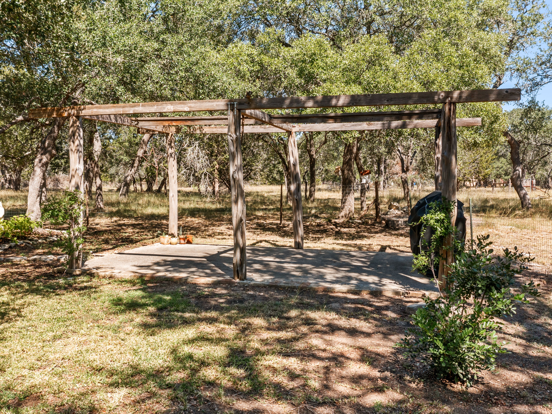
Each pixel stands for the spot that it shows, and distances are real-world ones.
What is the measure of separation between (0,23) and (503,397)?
8.79 metres

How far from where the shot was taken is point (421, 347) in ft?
11.6

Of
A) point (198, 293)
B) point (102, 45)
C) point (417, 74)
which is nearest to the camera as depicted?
point (198, 293)

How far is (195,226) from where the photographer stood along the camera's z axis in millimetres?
14830

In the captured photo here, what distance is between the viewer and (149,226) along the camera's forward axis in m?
14.6

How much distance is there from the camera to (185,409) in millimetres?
2969

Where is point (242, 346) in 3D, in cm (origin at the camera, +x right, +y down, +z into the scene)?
(-35, 144, 405)

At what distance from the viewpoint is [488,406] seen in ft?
9.96

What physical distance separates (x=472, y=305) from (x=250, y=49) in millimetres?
10786

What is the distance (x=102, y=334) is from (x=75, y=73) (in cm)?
717

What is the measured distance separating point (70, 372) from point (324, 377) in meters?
2.27

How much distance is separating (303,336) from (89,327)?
2476mm

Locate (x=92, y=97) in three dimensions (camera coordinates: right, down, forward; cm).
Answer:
(-470, -281, 1013)

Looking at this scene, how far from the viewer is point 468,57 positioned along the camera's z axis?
11.7 m

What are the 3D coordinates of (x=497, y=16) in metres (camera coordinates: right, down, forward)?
(8.94, -7.65, 15.79)

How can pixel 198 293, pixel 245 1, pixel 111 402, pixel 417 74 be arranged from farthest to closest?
pixel 245 1, pixel 417 74, pixel 198 293, pixel 111 402

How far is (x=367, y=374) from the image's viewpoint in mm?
3536

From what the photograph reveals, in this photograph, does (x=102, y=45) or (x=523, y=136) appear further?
(x=523, y=136)

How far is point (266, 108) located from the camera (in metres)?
6.19

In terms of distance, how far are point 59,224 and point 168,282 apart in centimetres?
238

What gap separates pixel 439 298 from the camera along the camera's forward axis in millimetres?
3459

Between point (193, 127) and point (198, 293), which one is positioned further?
point (193, 127)

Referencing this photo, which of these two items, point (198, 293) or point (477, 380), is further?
point (198, 293)
